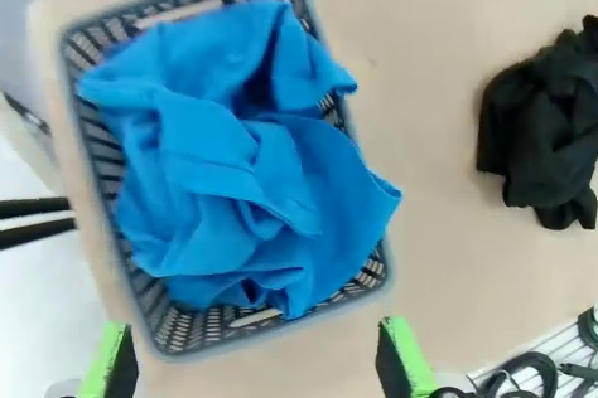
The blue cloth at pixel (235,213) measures 197 mm across.
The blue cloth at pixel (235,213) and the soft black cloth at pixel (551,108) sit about 379 mm from each other.
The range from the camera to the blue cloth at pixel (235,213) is 328 mm.
